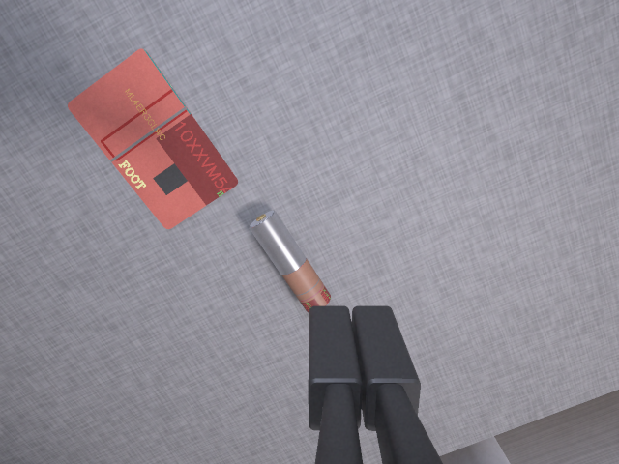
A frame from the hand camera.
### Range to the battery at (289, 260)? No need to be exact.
0.22 m

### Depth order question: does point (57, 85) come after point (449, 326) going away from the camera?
no

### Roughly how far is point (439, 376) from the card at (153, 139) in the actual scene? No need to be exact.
0.24 m

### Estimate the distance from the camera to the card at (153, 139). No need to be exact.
0.22 m

